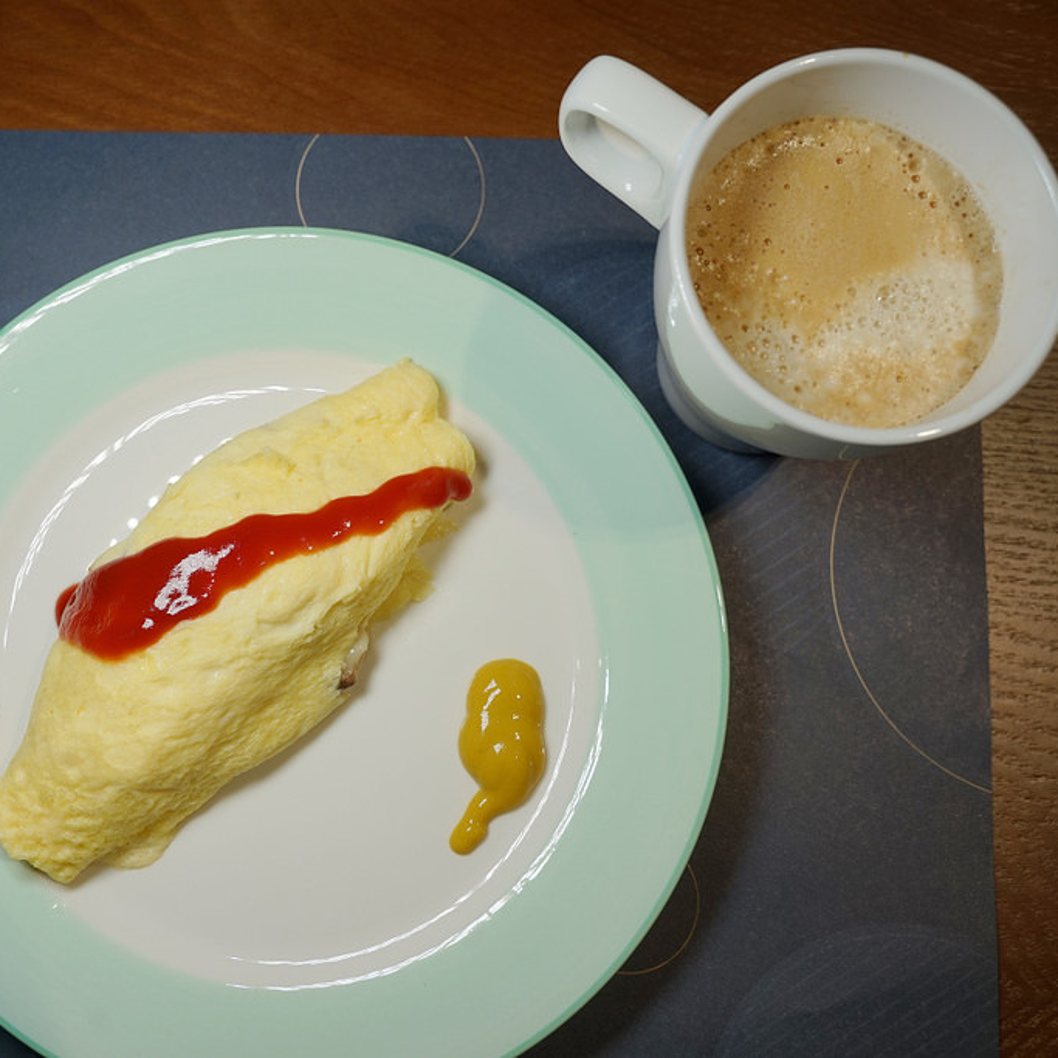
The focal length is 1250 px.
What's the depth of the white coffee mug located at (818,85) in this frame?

28.8 cm.

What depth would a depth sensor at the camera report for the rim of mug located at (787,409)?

26.8 cm.

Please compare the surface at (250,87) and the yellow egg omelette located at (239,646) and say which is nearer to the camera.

The yellow egg omelette located at (239,646).

